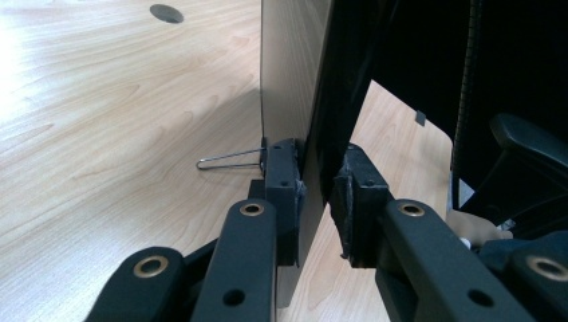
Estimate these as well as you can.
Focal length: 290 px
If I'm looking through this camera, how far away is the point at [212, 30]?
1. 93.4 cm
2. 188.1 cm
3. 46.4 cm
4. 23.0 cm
3
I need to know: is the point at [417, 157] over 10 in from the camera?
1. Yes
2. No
1
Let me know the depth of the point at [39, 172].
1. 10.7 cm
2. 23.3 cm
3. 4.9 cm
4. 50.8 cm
2
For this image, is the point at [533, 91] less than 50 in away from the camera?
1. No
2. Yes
2
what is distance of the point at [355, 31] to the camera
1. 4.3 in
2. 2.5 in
2
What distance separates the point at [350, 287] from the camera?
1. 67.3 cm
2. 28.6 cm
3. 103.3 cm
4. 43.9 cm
2
